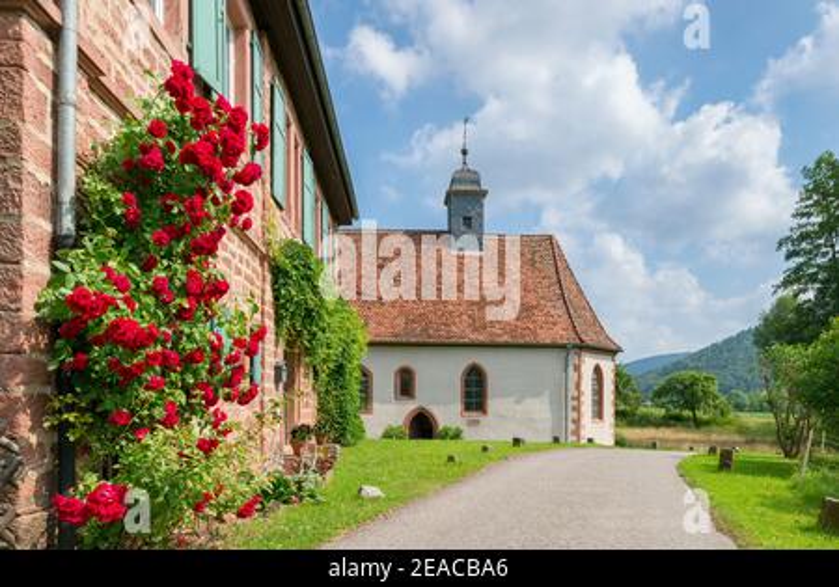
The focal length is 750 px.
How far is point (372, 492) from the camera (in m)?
9.76
